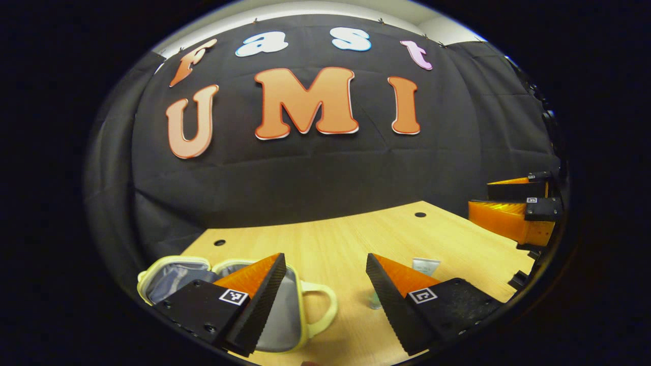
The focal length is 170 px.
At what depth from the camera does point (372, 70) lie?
0.536 m

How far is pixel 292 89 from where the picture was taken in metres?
0.513

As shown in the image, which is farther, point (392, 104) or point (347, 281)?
point (392, 104)

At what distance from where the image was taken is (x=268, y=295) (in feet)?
0.274

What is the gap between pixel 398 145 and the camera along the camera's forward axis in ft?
2.202

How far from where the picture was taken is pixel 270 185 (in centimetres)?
62.8

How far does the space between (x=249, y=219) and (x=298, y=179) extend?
0.306 metres

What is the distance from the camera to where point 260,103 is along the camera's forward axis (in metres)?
0.513

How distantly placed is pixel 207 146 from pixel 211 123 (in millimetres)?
107

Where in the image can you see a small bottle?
(375, 301)

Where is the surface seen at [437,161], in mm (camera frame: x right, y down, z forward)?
(627, -151, 745)

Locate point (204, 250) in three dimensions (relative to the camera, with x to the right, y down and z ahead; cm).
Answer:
(-50.2, 30.8, 48.7)

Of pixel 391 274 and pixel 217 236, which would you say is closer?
pixel 391 274

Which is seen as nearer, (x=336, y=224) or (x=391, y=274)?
(x=391, y=274)

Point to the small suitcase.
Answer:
(176, 260)

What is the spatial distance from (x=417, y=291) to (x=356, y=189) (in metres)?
0.652

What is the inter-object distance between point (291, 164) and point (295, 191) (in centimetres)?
12.5

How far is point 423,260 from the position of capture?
0.230 metres

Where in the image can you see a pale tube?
(425, 264)

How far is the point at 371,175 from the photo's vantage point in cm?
70.0
